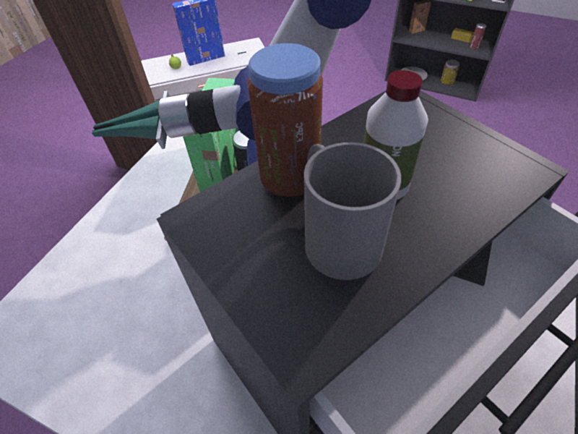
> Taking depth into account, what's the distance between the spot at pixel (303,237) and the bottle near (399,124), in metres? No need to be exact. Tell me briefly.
Somewhere around 0.14 m.
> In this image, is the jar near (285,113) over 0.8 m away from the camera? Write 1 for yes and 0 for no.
0
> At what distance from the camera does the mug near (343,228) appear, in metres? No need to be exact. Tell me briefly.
The depth is 0.31 m.
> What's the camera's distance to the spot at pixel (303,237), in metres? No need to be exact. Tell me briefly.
That's 0.41 m.
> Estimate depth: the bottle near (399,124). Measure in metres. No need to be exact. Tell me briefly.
0.36 m.
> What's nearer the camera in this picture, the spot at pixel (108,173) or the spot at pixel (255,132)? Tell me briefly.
The spot at pixel (255,132) is closer.
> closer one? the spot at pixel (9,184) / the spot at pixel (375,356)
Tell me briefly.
That's the spot at pixel (375,356).
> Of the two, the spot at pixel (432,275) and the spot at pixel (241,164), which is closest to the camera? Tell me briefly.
The spot at pixel (432,275) is in front.
